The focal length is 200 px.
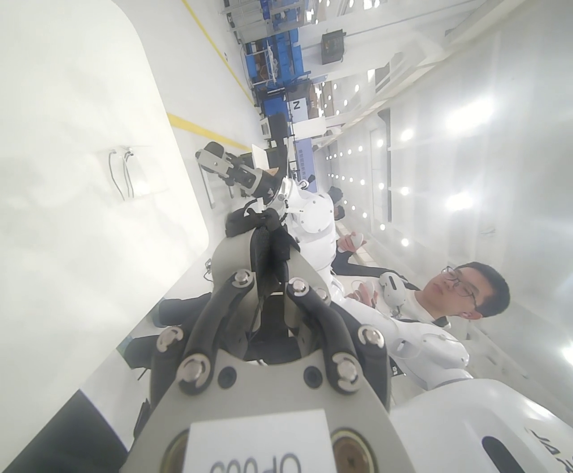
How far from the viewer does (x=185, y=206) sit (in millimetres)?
574

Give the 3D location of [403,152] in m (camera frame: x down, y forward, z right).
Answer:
(-2.113, 5.147, 3.288)

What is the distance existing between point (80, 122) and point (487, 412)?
769mm

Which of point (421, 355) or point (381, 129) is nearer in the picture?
point (421, 355)

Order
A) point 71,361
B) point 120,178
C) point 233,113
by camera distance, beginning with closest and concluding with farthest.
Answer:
point 71,361 < point 120,178 < point 233,113

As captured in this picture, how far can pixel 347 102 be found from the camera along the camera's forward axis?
6.192 meters

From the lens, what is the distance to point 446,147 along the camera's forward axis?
415.6 centimetres

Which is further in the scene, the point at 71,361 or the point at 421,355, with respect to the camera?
the point at 421,355

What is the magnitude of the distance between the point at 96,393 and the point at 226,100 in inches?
144.32

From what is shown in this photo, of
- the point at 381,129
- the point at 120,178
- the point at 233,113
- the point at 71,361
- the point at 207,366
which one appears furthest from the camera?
the point at 381,129

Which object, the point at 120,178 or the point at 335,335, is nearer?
the point at 335,335

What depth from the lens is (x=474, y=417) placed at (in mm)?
298

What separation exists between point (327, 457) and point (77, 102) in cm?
49.9

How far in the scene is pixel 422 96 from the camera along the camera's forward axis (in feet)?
14.698

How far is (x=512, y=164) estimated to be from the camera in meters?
3.297

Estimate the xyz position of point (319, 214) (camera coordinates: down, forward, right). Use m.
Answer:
(-0.041, 0.402, 0.088)

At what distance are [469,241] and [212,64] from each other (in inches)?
219.72

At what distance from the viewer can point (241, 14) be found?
3967mm

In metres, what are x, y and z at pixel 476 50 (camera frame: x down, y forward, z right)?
(-3.267, 3.528, 3.559)

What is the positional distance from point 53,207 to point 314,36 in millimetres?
6131

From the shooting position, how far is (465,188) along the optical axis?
3955mm

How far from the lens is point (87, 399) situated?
19.99 inches

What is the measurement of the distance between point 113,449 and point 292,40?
6345 mm
